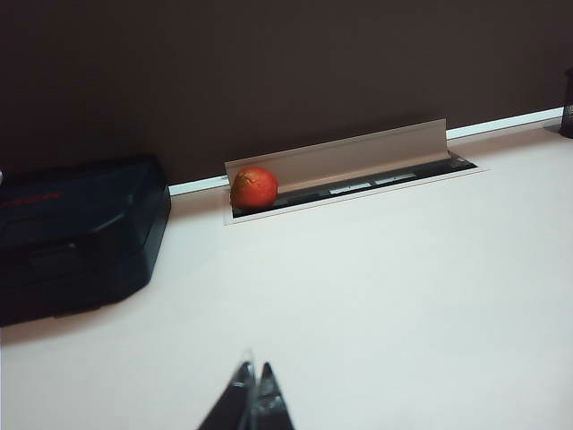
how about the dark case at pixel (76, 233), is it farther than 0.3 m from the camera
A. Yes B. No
A.
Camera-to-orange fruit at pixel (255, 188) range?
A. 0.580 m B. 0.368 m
A.
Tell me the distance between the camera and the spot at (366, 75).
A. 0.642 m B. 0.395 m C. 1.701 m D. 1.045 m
A.
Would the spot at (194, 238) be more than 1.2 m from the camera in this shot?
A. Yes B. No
B.
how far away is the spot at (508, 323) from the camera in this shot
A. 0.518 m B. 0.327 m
B.
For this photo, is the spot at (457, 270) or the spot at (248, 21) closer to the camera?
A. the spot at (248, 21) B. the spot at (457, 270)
B.
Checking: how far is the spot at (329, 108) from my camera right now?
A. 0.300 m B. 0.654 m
B.
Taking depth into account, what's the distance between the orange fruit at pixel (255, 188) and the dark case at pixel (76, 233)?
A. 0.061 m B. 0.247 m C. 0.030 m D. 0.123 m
B.
